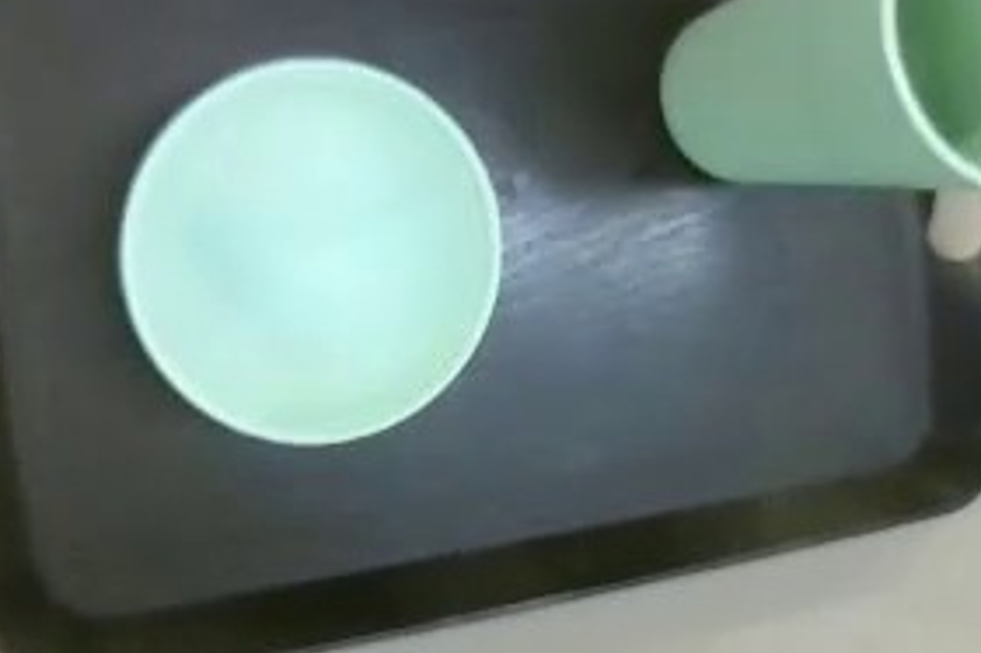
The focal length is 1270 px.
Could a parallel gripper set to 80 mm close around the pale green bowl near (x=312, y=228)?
No
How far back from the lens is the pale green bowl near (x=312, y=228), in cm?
It's roughly 39.4 cm from the lens.
